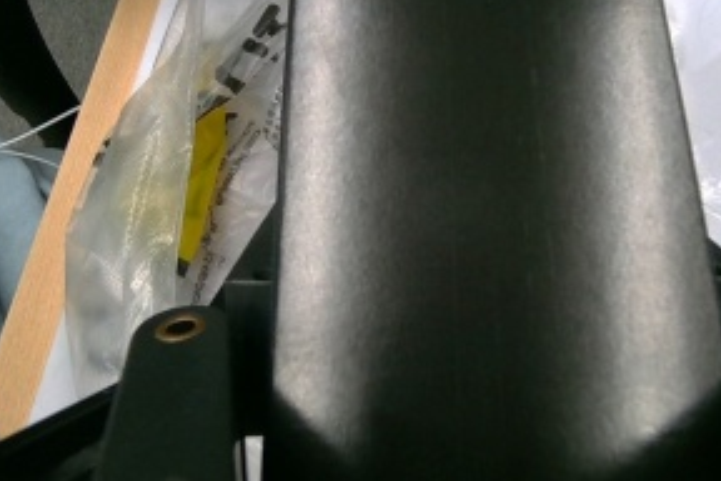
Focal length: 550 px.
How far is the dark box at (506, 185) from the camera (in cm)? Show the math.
Actual span ≈ 5.4 cm
Edges: (284, 185), (694, 185)
Span in pixels = 694 − 284 = 410 px
Distance = focal length × actual span / span in pixels = 550 × 5.4 / 410 = 7.2 cm
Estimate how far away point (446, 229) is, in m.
0.069
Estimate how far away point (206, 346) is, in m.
0.063
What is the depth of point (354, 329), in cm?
6.5
